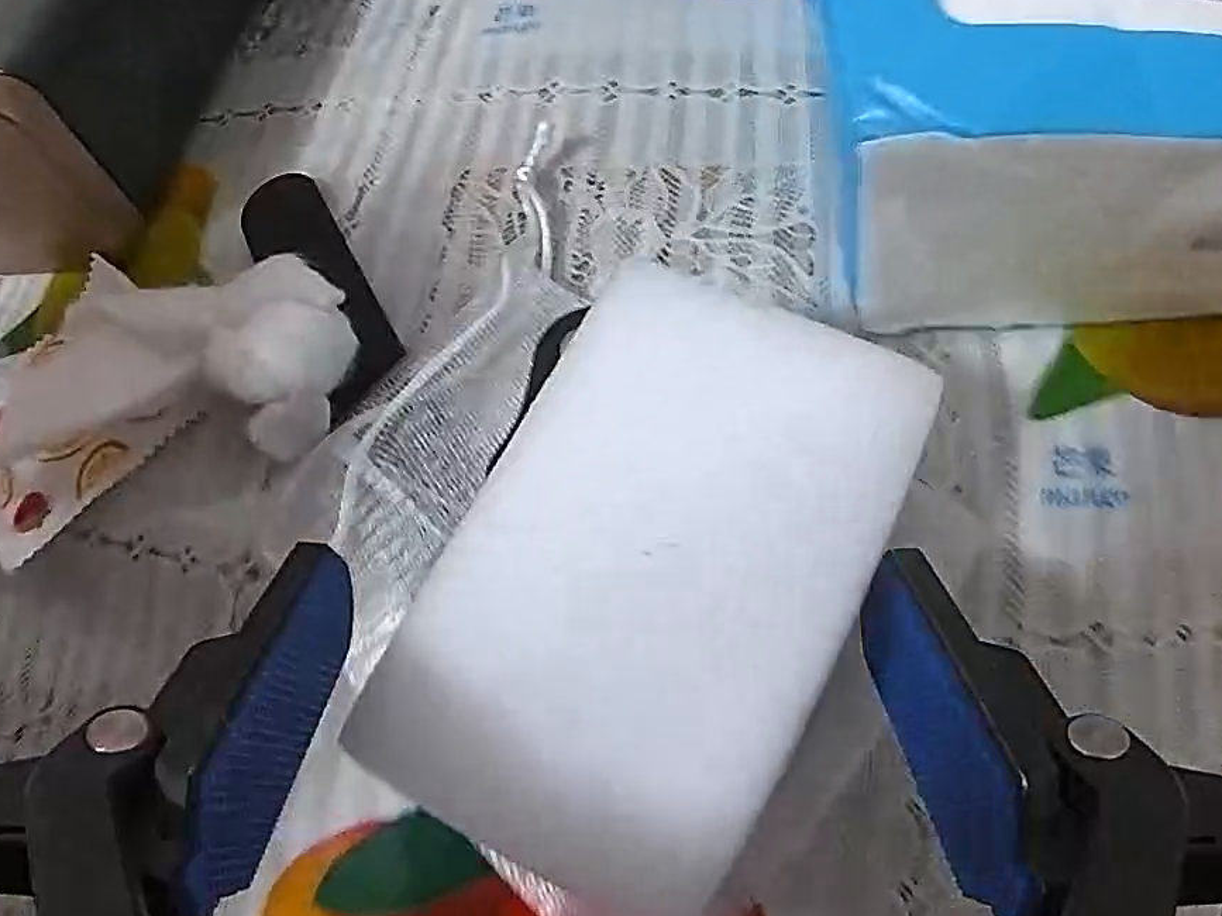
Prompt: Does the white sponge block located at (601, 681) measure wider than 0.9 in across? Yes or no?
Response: yes

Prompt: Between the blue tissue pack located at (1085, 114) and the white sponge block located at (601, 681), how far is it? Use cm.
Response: ~9.8 cm

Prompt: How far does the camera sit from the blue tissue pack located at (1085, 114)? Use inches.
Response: Around 4.1 in.

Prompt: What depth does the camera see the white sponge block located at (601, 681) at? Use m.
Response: It's 0.097 m away.

